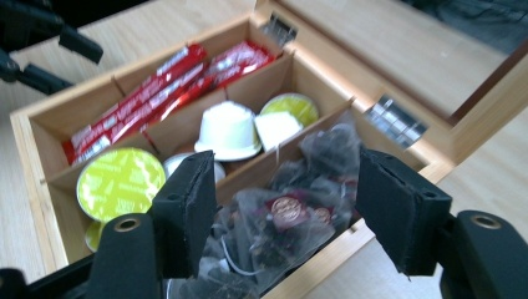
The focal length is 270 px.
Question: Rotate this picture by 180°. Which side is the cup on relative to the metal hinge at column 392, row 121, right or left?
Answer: Right.

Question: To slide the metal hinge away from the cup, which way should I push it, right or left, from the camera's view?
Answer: Right.

